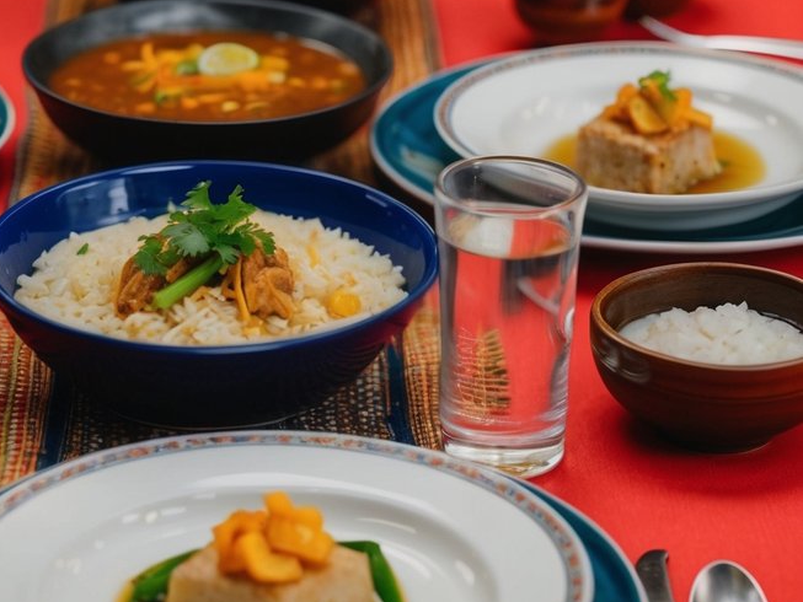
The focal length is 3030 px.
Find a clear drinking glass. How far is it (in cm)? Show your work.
Location: (507, 307)
Opposite edges: (504, 468), (510, 157)
Apparent size = sqrt((510 - 504)^2 + (468 - 157)^2) = 311 px
Actual size: about 14.2 cm
Depth = focal length * actual size / apparent size = 3030 * 14.2 / 311 = 138.3 cm
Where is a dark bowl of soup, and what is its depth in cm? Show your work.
Location: (207, 79)
Opposite edges: (27, 79), (386, 79)
Apparent size = 386 - 27 = 359 px
Actual size: about 21.2 cm
Depth = focal length * actual size / apparent size = 3030 * 21.2 / 359 = 178.9 cm
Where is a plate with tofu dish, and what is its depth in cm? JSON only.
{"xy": [266, 587], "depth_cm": 119.6}
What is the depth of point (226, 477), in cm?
131.6
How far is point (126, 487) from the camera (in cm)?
130.7
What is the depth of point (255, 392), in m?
1.380
